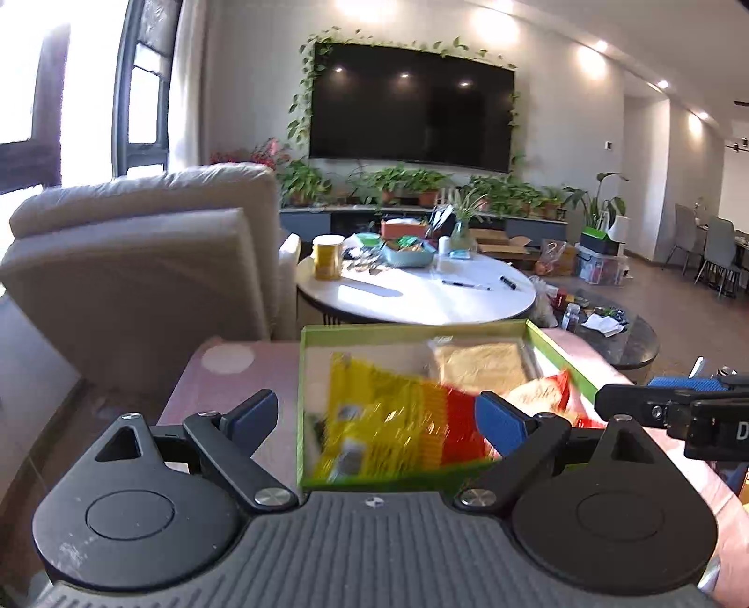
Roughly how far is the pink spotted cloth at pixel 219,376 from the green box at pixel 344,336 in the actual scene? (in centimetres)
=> 16.6 centimetres
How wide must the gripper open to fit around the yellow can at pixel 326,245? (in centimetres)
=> That'd be about 8.4 centimetres.
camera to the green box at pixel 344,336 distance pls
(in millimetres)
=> Close to 381 millimetres.
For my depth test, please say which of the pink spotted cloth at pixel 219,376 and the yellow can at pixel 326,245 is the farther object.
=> The yellow can sits farther back.
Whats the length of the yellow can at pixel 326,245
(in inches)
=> It comes to about 5.2 inches.
